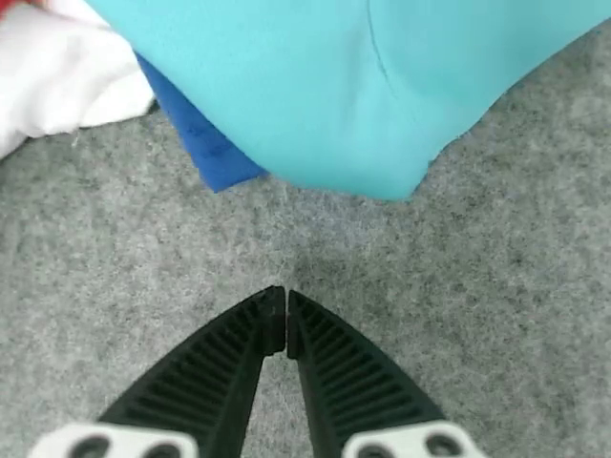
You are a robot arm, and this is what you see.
Operator: Let me know the depth of the spot at <522, 345>. Answer in mm.
Robot: ~134 mm
Operator: I'm wondering how far the spot at <463, 231> is from the spot at <594, 230>. Answer in mm.
Robot: ~41 mm
Operator: Measure the spot at <114, 322> to the spot at <594, 41>, straight line. Answer in mm.
Robot: ~182 mm
Operator: What is the depth value of the spot at <463, 231>? Answer in mm.
Robot: ~138 mm
Operator: Checking: how far is the spot at <406, 314> from my camera right now? Answer in mm.
Robot: ~136 mm
Operator: what's the real distance the spot at <452, 153> to the spot at <406, 314>
Answer in mm.
Robot: ~54 mm
Operator: How far does the camera sit from the spot at <452, 153>? Answer in mm.
Robot: ~141 mm
